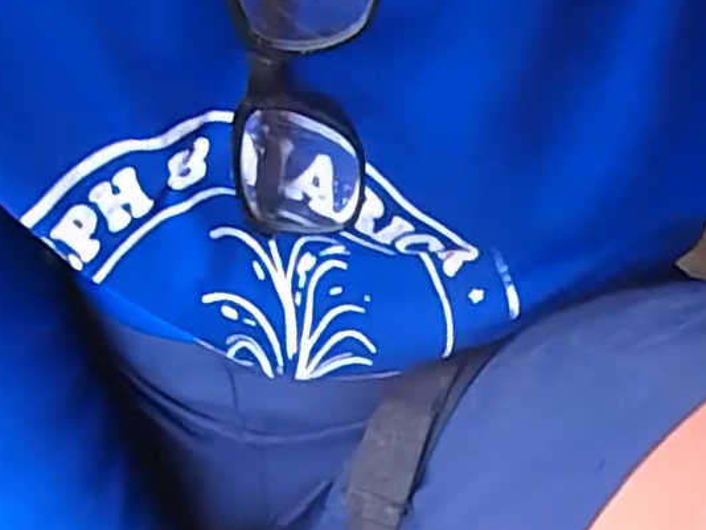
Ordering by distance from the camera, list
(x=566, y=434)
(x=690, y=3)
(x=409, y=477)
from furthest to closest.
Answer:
(x=409, y=477)
(x=566, y=434)
(x=690, y=3)

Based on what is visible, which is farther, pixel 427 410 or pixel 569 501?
pixel 427 410

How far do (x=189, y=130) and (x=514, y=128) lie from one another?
0.10 m

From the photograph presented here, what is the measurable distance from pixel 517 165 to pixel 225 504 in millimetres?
246

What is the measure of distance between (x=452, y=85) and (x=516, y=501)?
12.5cm

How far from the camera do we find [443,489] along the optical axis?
0.29m

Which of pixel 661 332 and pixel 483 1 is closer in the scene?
pixel 483 1

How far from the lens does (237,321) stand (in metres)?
0.28

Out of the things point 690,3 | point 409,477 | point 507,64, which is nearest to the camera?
point 690,3

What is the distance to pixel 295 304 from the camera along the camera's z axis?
28.9cm

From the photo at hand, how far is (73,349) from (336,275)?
15.2 centimetres

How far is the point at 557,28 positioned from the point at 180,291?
0.15 meters

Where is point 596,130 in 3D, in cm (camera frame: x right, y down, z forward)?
(6.8, -3.7, 22.6)

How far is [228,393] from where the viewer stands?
36.7 centimetres

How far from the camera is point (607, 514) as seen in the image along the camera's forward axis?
207 millimetres

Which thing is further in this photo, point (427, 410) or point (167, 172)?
point (427, 410)

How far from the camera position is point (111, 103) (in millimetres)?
239

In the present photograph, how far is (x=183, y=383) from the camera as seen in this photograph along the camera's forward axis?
380 mm

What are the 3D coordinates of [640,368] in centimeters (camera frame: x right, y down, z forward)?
(8.0, 2.9, 22.9)

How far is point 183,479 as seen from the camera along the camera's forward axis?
40.0 centimetres

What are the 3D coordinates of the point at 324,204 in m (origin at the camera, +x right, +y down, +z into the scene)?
(-0.009, -0.020, 0.266)

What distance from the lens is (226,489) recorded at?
1.319 feet

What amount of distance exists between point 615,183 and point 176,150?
0.447ft
